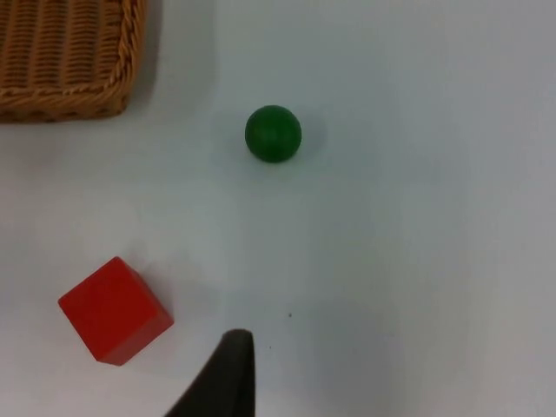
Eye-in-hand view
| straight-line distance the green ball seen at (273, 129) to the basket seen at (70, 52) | 188mm. |
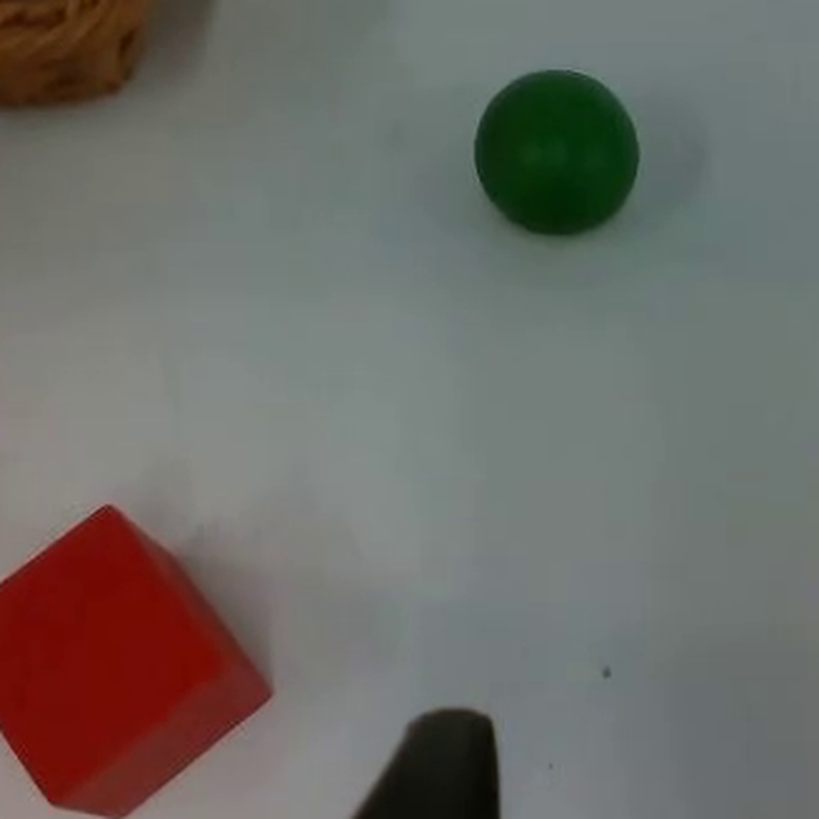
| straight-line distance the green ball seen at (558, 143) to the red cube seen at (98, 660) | 169mm. |
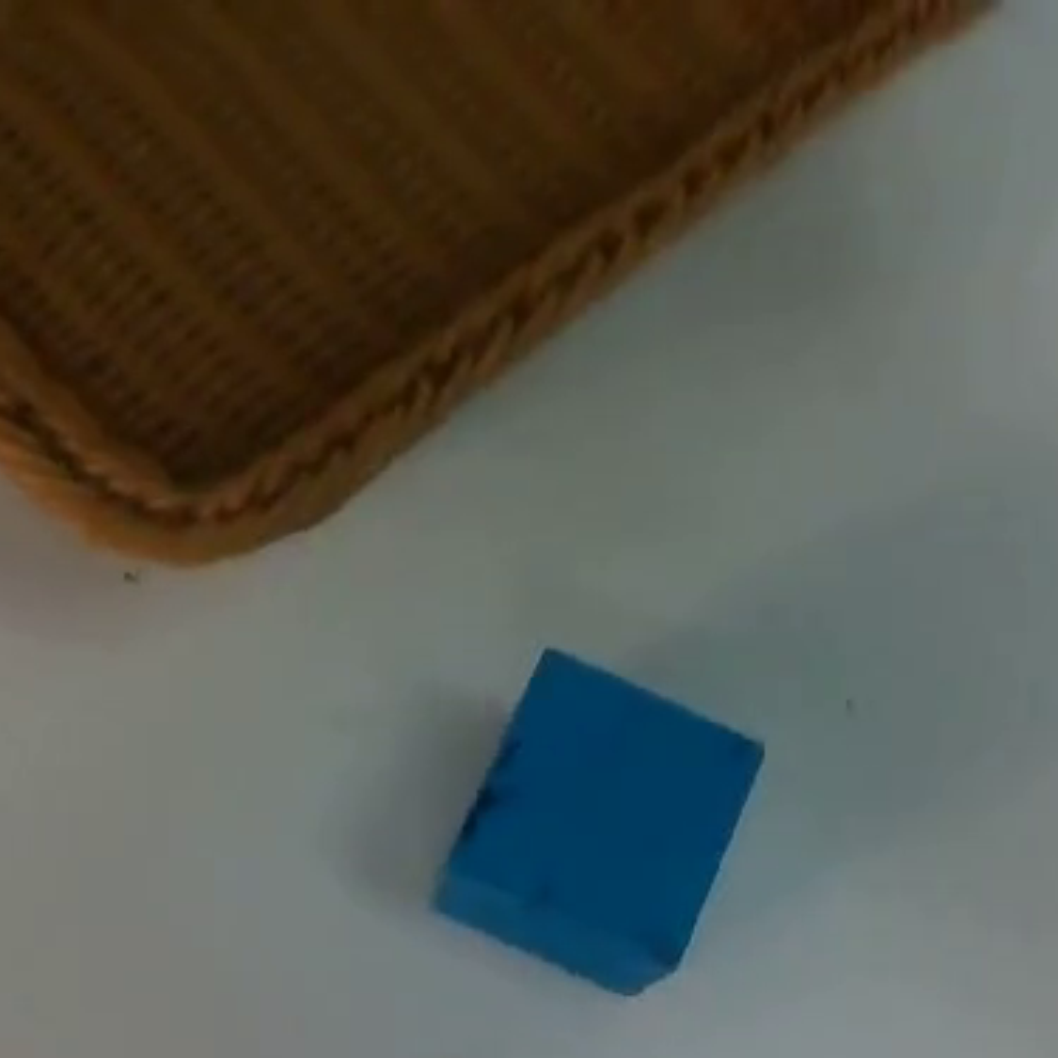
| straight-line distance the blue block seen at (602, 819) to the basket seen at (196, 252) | 175mm. |
